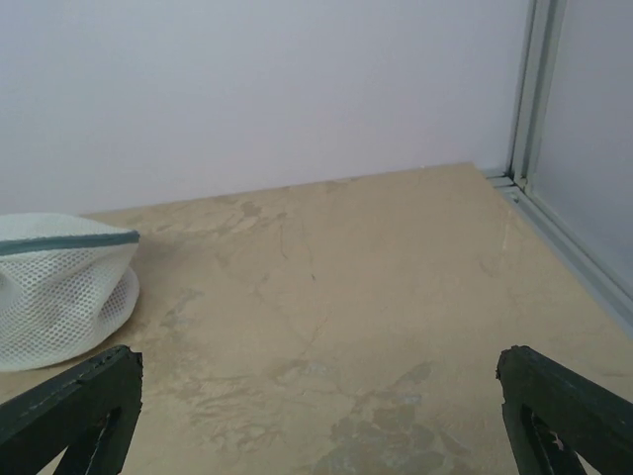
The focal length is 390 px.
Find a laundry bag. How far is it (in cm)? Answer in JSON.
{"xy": [69, 284], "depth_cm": 31.9}
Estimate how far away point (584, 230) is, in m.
0.432
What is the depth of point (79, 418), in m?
0.072
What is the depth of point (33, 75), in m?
0.496
